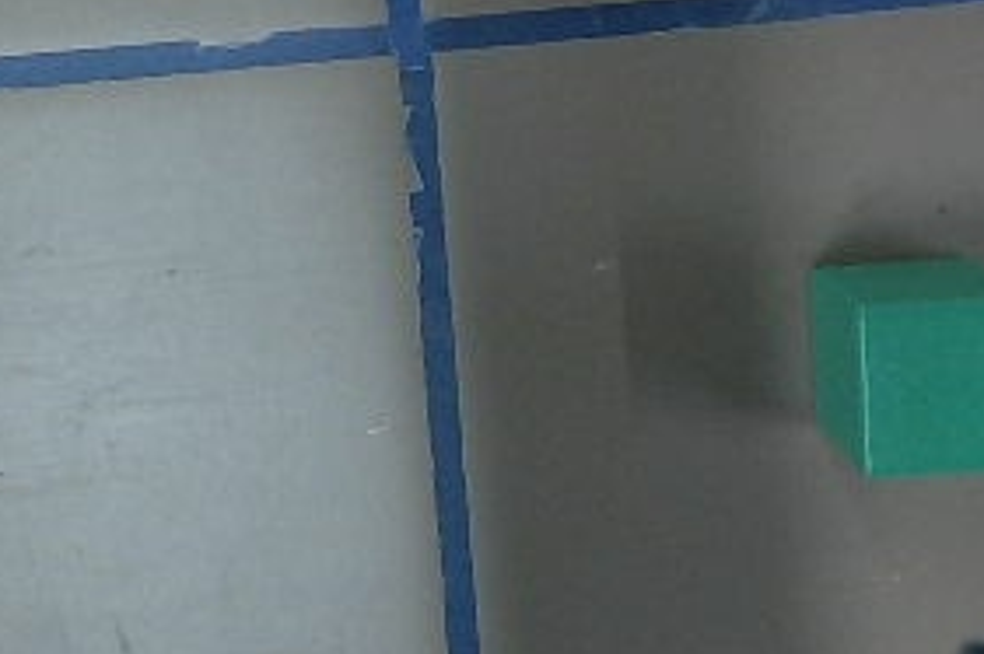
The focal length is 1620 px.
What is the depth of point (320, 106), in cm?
48.7
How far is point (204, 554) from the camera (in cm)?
50.4
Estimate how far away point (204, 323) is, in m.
0.496
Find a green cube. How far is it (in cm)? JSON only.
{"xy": [929, 379], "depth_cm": 44.6}
